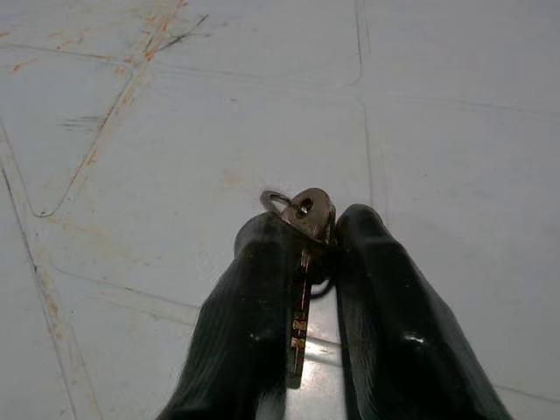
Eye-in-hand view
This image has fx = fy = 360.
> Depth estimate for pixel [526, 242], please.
Approx. 109 mm
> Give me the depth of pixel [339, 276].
Approx. 102 mm
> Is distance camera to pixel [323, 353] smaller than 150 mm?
Yep
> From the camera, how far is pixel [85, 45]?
Approx. 176 mm
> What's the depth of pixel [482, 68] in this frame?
Approx. 163 mm
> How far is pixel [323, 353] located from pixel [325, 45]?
Approx. 144 mm
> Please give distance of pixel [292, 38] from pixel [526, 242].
Approx. 138 mm
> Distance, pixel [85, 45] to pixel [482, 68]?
Approx. 193 mm
